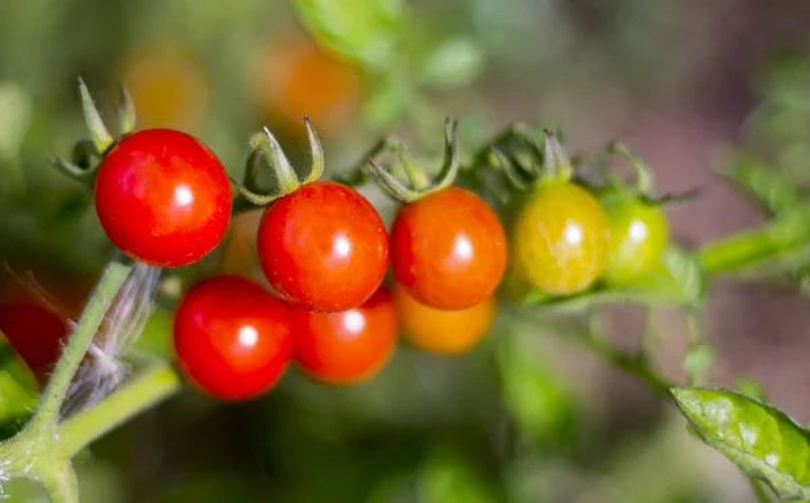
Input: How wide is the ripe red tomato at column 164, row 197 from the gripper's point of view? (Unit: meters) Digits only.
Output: 0.023
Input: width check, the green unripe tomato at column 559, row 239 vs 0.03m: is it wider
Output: no
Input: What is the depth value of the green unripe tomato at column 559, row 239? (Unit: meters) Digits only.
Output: 0.245
